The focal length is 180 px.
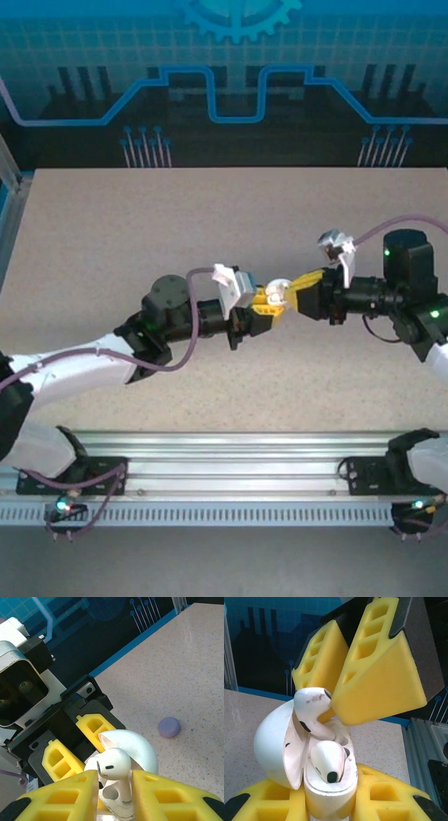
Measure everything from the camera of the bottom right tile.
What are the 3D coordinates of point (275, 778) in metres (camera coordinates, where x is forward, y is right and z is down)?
(0.066, -0.022, 0.026)

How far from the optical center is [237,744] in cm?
44.4

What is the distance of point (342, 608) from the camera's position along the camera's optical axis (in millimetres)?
122

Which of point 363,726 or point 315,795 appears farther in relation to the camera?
point 363,726

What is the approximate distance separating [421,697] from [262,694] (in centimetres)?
73.4

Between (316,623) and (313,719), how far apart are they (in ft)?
1.919

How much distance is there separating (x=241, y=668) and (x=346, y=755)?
770 mm

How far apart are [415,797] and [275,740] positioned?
5.4 cm

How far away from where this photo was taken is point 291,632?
0.611 meters

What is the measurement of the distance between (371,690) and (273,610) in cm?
64.9

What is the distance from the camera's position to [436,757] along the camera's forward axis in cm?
48.2

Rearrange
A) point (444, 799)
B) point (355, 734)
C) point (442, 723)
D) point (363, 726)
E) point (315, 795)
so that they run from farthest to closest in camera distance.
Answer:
1. point (442, 723)
2. point (363, 726)
3. point (355, 734)
4. point (444, 799)
5. point (315, 795)

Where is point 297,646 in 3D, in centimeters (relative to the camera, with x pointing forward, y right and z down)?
(62.9, -13.7, -21.8)

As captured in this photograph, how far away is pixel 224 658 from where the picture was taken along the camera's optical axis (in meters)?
0.681

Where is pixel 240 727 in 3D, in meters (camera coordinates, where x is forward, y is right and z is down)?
(0.503, -0.271, 0.054)

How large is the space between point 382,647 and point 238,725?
0.540m

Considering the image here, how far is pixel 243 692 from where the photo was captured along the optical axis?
0.748 meters

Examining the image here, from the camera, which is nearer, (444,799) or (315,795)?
(315,795)

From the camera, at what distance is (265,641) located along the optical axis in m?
0.644

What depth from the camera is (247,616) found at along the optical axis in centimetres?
61.5

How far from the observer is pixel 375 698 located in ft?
0.243

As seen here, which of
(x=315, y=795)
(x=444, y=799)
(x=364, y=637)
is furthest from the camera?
(x=444, y=799)

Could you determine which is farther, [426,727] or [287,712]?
[426,727]
